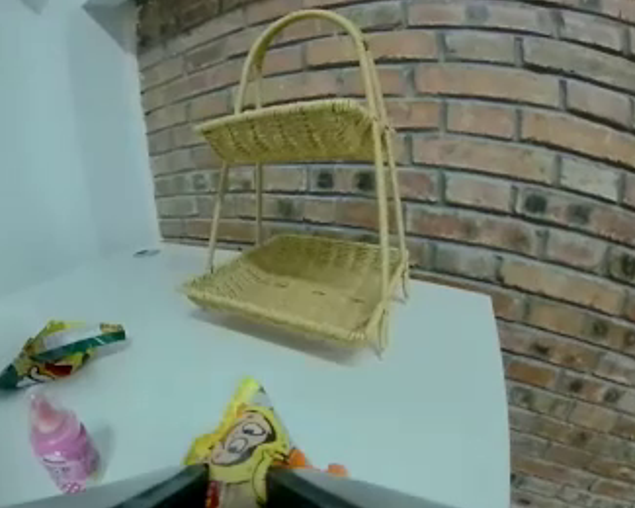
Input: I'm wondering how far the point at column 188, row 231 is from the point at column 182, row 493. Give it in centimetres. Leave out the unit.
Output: 77.5
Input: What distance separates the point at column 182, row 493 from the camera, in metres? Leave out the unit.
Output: 0.065
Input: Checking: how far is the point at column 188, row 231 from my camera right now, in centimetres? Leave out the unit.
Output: 76.2
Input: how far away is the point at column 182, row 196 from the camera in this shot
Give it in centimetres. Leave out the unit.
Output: 74.0
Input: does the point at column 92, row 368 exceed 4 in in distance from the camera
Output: Yes
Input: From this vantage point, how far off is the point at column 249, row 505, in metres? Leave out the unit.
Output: 0.078
